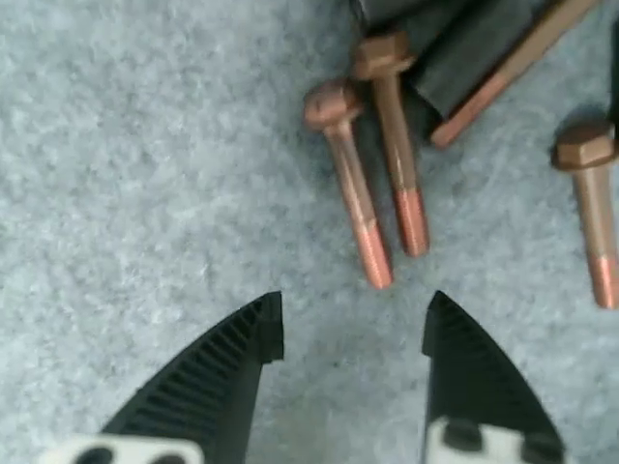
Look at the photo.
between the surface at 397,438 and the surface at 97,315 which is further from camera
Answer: surface at 397,438
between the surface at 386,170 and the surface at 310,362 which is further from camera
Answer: surface at 310,362
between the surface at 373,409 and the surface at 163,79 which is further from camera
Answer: surface at 373,409
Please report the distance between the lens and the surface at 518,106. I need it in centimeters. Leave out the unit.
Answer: 14.5
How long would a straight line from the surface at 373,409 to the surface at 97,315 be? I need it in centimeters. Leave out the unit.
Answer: 12.4
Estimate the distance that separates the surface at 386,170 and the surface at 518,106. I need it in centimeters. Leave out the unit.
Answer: 4.7
